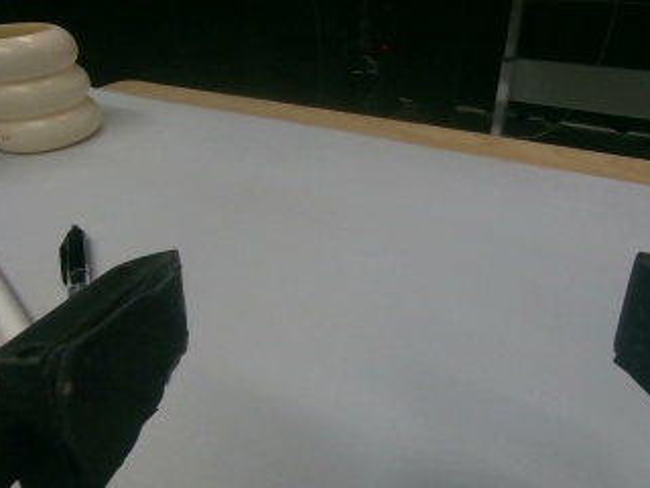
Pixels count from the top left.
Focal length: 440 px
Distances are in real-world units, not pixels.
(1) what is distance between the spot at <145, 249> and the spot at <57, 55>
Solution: 23.8 cm
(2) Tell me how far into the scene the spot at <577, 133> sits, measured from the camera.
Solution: 178.7 cm
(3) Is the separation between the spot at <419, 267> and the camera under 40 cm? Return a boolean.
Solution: true
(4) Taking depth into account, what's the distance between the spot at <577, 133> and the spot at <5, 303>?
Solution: 203.9 cm
